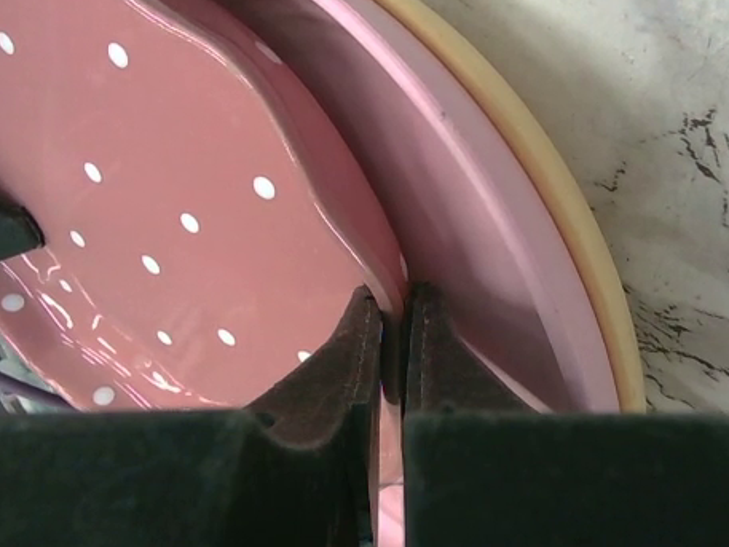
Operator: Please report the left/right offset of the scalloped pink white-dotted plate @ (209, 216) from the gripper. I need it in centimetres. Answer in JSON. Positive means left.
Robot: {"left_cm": 5}
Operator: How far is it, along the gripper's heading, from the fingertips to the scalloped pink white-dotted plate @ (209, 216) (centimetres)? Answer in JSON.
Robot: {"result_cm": 3}
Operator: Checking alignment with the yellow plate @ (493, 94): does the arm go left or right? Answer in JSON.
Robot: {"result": "right"}
